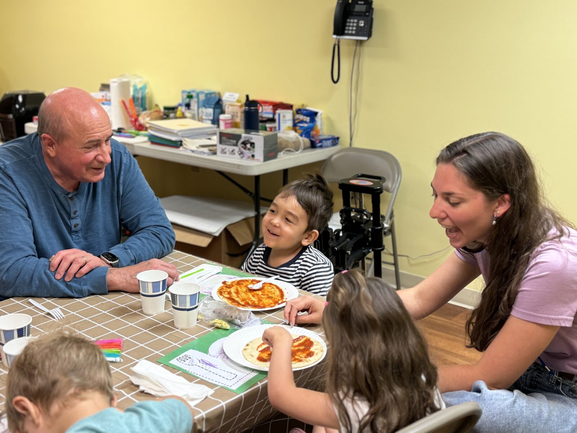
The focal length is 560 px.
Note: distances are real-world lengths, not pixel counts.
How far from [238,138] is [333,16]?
96cm

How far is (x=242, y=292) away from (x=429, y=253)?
2.05 metres

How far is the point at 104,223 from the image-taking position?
1886mm

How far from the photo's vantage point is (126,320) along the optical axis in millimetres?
1388

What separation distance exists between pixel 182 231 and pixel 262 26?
1461 mm

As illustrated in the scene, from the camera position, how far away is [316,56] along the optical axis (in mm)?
3480

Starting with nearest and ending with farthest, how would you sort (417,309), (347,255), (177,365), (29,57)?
(177,365), (417,309), (347,255), (29,57)

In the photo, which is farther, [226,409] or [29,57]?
[29,57]

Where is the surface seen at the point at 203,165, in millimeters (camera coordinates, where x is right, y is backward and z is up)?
(-480, -3188, 288)

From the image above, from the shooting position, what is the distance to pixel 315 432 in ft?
4.40

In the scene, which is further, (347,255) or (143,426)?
(347,255)

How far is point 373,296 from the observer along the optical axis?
1.07 meters

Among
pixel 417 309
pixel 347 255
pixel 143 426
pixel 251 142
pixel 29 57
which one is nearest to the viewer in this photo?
pixel 143 426

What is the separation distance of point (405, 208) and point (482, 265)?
6.19 feet

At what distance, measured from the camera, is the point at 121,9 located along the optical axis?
4324 mm

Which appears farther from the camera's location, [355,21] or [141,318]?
[355,21]

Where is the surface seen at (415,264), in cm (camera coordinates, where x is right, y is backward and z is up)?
(78, -345, -30)

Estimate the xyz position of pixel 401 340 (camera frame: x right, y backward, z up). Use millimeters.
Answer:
(216, -1069, -235)

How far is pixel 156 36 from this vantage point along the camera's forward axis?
164 inches

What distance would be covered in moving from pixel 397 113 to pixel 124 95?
6.25 ft

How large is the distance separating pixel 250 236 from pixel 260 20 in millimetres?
1444

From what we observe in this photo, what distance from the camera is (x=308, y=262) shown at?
1.98 metres

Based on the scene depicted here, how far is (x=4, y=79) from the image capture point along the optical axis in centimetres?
550
